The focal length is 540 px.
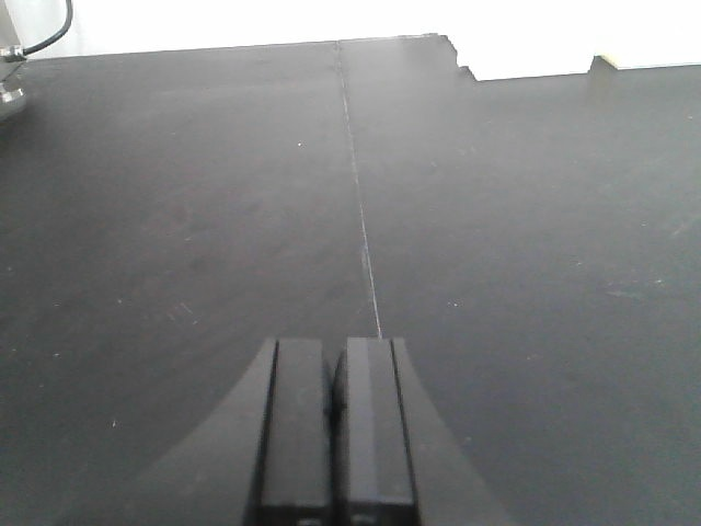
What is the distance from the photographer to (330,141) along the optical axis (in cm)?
51.6

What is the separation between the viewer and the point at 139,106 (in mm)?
625

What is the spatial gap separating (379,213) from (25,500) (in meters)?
0.28

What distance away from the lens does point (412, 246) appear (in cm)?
36.9

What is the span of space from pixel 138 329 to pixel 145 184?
19.0 cm

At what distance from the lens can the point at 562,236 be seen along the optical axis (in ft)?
1.21

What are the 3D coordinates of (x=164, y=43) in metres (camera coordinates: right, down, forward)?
(-0.253, -0.285, 0.794)

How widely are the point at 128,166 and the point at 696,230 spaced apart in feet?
1.50

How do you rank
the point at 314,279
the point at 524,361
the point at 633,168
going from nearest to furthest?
the point at 524,361
the point at 314,279
the point at 633,168

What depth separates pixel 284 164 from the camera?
480mm

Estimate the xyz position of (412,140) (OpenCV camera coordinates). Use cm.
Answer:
(6.9, -9.1, 50.4)

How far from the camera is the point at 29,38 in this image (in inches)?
30.54

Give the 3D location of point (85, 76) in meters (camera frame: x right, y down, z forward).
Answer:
(-0.333, -0.215, 0.721)

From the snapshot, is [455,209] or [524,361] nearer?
[524,361]

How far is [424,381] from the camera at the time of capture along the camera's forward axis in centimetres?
27.6

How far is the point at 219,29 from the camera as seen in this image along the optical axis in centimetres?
78.7

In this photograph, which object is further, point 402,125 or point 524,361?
point 402,125

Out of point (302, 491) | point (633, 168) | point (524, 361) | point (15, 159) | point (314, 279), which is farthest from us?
point (15, 159)

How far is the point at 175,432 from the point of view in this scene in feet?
0.84

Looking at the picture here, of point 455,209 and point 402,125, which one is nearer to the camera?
point 455,209

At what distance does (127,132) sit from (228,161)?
14.4 cm

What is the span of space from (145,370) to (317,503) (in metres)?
0.24

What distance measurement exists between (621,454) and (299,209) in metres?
0.26
